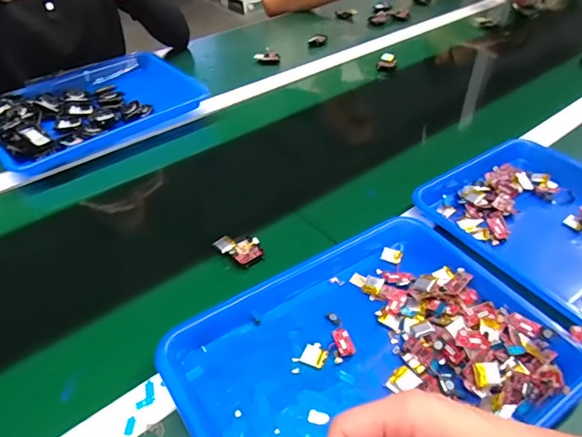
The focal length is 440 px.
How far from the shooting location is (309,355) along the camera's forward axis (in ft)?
1.362

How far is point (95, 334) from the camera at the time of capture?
0.495 metres

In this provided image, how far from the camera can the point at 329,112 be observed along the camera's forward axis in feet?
4.617

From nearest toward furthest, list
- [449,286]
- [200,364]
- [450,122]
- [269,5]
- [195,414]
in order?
[195,414] < [200,364] < [449,286] < [269,5] < [450,122]

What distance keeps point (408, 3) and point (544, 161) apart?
2.561 ft

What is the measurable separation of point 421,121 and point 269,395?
1285mm

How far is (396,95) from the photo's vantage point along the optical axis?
4.693ft

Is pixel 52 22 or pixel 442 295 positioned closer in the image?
pixel 442 295

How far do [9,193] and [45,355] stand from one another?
0.300m

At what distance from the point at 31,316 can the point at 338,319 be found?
45.7cm

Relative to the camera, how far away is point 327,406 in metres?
0.382

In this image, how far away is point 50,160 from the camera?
63.2 cm

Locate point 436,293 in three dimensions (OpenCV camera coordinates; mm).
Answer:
(147, 76, 449)

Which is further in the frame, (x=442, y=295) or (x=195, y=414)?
(x=442, y=295)

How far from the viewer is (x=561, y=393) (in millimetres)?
372

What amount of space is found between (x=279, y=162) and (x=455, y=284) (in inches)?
43.00

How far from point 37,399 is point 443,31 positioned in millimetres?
1325

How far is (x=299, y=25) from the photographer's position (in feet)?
4.005

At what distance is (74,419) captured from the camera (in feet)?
1.535

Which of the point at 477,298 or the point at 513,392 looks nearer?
the point at 513,392

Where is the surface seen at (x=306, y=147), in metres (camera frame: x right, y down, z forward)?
(0.050, -0.234, 1.477)

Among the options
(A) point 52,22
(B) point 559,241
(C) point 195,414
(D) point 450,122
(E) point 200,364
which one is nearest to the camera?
(C) point 195,414

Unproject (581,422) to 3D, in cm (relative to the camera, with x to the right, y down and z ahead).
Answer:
(26.5, 18.6, 40.6)
